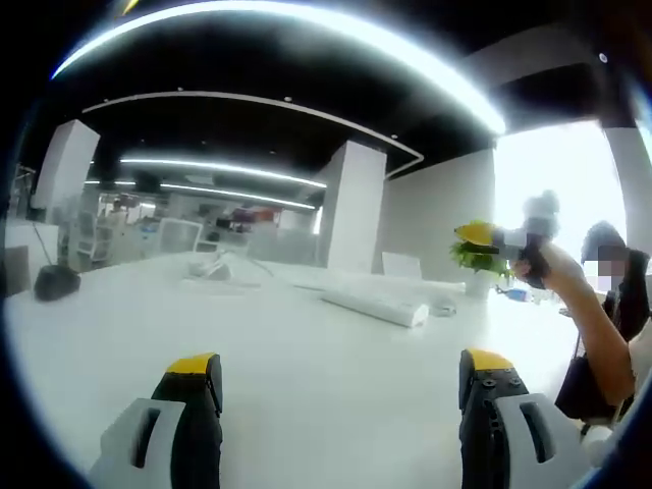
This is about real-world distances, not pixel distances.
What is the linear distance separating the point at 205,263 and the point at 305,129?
309.6 centimetres

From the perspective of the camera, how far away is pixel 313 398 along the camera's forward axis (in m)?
0.119

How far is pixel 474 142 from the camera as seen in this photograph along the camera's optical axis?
6.203 feet

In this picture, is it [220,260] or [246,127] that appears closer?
[220,260]

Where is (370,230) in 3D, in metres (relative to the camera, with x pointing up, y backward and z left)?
(0.285, -3.124, -0.519)

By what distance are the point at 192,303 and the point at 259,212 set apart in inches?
166.91

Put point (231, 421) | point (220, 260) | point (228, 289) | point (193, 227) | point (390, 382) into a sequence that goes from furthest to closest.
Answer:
point (193, 227), point (220, 260), point (228, 289), point (390, 382), point (231, 421)

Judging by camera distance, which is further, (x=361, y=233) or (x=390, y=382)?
(x=361, y=233)

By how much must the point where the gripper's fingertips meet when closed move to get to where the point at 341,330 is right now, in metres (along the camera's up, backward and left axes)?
(-0.050, -0.133, -0.011)

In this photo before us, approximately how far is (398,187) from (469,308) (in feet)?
10.131

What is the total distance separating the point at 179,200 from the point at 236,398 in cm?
491.2

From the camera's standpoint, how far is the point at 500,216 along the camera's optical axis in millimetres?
1604

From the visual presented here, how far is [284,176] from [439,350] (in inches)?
170.90

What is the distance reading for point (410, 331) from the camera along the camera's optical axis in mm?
279

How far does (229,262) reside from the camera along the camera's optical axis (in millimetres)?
456

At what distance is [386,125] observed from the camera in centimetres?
239.7

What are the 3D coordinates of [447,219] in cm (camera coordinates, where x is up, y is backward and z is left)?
(35.7, -225.7, -131.3)

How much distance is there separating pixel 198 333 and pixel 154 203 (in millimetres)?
5094

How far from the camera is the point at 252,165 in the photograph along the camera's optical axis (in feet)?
12.892

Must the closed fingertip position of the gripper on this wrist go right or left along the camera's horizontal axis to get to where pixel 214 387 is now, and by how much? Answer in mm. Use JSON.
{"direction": "left", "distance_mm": 53}

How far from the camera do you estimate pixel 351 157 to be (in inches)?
118.72

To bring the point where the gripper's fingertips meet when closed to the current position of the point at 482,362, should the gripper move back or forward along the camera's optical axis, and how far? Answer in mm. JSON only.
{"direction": "back", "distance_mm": 50}

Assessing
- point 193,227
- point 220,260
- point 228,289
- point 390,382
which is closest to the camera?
point 390,382

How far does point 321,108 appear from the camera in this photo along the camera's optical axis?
2.300 metres

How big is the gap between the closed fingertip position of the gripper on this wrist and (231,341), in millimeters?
110

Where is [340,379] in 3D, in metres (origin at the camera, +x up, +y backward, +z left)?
(-0.101, -0.148, -0.005)

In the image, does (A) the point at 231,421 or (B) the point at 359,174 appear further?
(B) the point at 359,174
